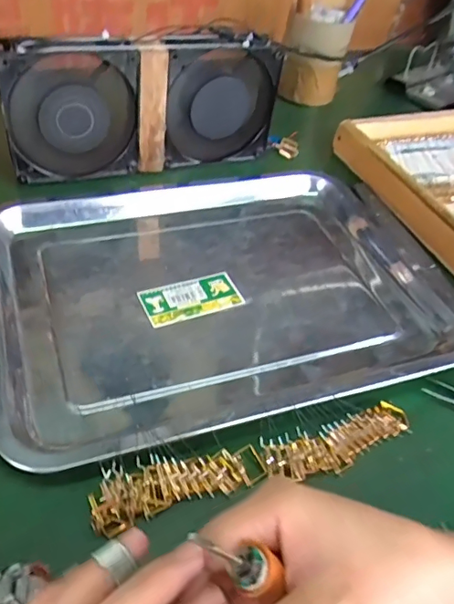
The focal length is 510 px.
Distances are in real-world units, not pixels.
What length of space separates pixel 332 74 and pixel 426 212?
29.0 cm

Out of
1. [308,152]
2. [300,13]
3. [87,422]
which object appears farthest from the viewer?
[308,152]

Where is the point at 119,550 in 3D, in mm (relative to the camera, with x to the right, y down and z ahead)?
(-41, 94, 191)

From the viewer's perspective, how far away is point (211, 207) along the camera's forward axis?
0.509 metres

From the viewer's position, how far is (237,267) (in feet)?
1.452

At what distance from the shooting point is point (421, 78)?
0.794 m

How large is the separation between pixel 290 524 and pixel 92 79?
439 mm

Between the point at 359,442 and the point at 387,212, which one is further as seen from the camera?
the point at 387,212

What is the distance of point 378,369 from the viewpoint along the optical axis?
1.273ft

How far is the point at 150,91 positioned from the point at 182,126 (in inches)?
2.55

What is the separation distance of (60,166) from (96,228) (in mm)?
80

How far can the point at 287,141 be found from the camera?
0.609 m

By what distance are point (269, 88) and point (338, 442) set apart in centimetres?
37.5

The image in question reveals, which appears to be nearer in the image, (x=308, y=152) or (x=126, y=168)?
(x=126, y=168)

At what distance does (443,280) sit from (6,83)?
40.8cm

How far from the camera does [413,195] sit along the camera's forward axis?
50.2cm

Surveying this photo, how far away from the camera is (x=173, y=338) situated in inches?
15.08

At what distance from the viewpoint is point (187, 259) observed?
0.448m

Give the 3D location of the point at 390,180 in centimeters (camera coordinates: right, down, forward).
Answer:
(16.4, -12.3, 52.7)

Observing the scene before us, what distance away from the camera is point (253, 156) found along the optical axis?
0.585 metres

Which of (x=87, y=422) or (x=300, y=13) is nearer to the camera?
(x=87, y=422)

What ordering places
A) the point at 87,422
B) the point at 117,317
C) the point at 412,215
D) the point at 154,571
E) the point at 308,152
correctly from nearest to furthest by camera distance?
the point at 154,571
the point at 87,422
the point at 117,317
the point at 412,215
the point at 308,152

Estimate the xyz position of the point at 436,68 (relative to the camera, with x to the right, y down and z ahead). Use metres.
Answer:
(0.320, -0.358, 0.810)
